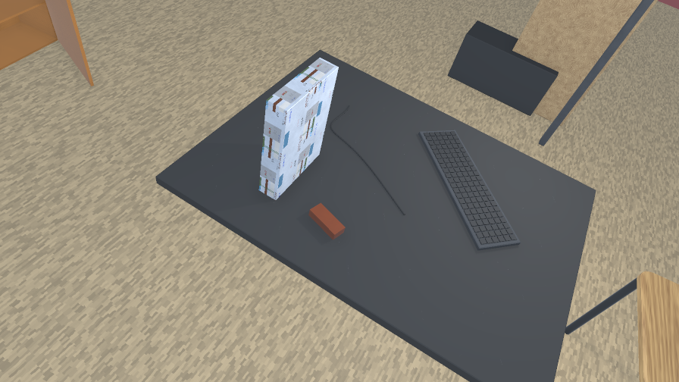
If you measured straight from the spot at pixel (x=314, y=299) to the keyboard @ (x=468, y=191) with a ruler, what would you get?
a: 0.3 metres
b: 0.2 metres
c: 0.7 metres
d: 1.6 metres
c

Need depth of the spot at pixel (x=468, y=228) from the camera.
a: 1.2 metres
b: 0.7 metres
a

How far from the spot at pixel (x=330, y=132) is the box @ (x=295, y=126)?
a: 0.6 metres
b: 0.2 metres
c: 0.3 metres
c

